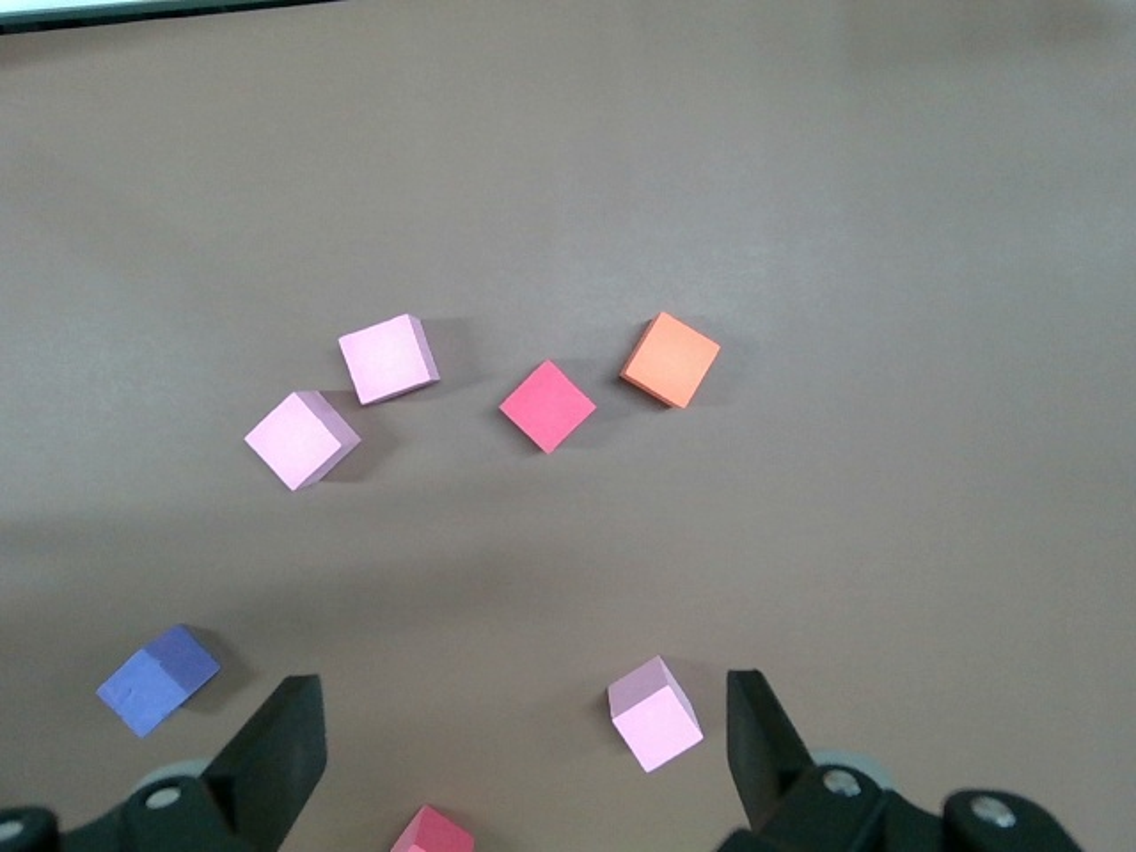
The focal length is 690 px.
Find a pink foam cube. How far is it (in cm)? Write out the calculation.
Pixel: (652, 714)
Opposite edges: (622, 733), (684, 695)
Span in pixels = √((684 − 622)² + (733 − 695)²) = 73 px
True span ≈ 6.5 cm
Distance from the camera = focal length × true span / span in pixels = 690 × 6.5 / 73 = 61.4 cm
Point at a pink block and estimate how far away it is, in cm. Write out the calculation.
Pixel: (302, 439)
Opposite edges: (270, 468), (333, 410)
Span in pixels = √((333 − 270)² + (468 − 410)²) = 86 px
True span ≈ 7.1 cm
Distance from the camera = focal length × true span / span in pixels = 690 × 7.1 / 86 = 57.0 cm
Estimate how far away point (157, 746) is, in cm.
66.2
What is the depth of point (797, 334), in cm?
64.2
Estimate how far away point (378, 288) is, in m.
0.633
